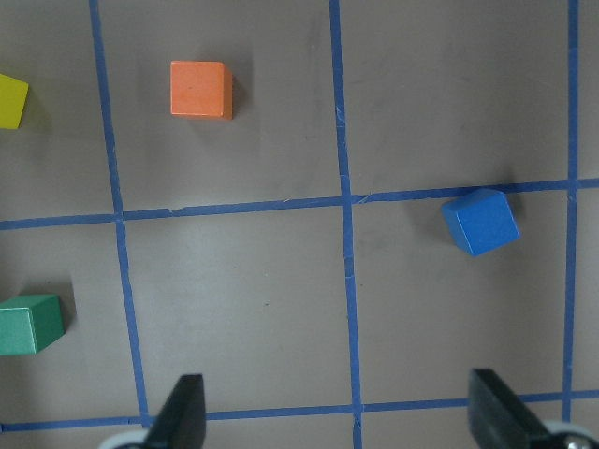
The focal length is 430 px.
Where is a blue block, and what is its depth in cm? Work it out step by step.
Location: (479, 222)
Endpoints: (451, 233), (510, 209)
Size in pixels = √((510 − 451)² + (233 − 209)²) = 64 px
True size ≈ 6.2 cm
Depth = focal length × true size / size in pixels = 430 × 6.2 / 64 = 41.7 cm
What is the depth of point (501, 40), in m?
0.44
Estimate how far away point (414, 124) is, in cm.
44.9
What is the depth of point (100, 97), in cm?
45.2
